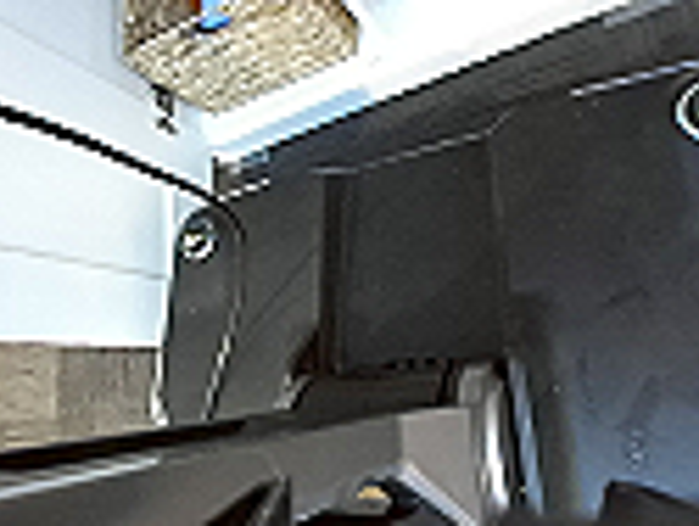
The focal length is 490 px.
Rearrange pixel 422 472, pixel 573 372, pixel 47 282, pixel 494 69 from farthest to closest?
pixel 494 69 > pixel 47 282 > pixel 573 372 > pixel 422 472

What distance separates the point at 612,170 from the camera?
409 mm

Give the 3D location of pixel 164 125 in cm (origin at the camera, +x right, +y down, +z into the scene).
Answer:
(-32.2, -24.0, 86.3)

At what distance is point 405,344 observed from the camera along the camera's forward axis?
47.8 cm

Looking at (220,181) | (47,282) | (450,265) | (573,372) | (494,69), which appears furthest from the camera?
(220,181)

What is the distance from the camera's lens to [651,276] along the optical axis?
37.1cm

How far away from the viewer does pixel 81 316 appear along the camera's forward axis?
0.652m

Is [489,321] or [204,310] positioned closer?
[489,321]

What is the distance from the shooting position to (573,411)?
0.369 m

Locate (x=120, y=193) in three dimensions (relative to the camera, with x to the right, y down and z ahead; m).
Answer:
(-0.342, -0.104, 0.738)

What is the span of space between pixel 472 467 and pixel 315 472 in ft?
0.484

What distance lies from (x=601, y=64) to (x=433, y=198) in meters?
0.380

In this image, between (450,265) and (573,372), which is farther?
(450,265)

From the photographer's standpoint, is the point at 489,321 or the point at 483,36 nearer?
the point at 489,321

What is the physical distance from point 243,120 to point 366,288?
0.558 meters

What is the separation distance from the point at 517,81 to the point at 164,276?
0.627 m

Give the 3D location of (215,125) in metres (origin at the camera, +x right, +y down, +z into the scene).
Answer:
(-0.262, -0.269, 0.966)

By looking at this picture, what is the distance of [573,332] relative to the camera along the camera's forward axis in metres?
0.386

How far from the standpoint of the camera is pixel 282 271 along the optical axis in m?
0.549

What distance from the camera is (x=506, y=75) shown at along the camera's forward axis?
2.489 ft

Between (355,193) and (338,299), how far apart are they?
0.135 metres

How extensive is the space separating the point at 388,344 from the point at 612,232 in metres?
0.226

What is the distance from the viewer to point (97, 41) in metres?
0.768
